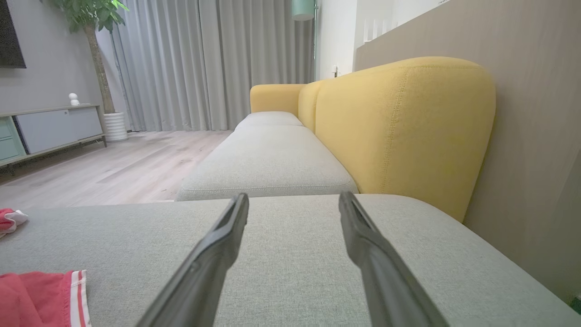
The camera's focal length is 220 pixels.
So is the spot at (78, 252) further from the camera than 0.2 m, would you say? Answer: yes
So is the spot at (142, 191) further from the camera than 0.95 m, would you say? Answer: yes
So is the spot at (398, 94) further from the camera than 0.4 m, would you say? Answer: yes
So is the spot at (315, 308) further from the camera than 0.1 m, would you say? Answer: yes
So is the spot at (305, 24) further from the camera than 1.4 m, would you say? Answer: yes
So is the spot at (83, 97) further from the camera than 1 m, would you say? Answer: yes
